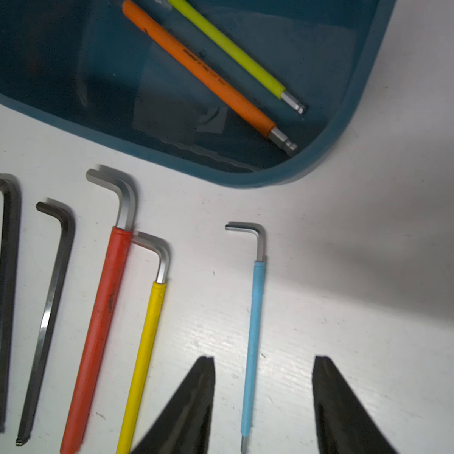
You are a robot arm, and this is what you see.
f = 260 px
In your own frame, how far and which ways do you need to move to touch the orange-sleeved hex key at (235, 100), in millimeters? Just the number. Positive means right and up and forward.
=> [-17, +82, +126]
How much distance separates the camera from the yellow hex key at (144, 240), in millimeters? Just the number.
=> 194
how far in front of the tool tip is the lime-green hex key at (232, 49), along the approach
In millimeters, please. Just the number.
=> 144
